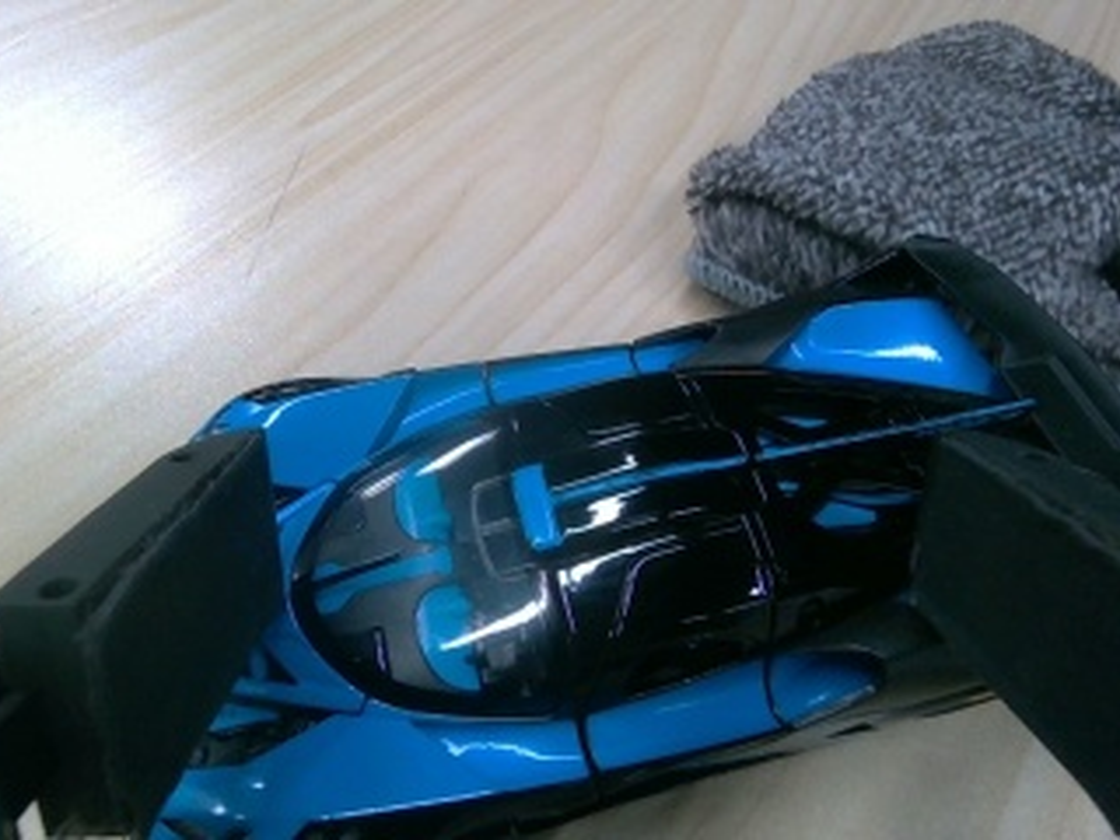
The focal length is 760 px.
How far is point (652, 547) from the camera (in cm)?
9.2
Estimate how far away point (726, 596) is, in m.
0.091
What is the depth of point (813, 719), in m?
0.093
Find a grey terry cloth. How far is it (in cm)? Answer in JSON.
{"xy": [960, 138], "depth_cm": 14.0}
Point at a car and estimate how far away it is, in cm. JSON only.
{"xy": [596, 610], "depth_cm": 9.0}
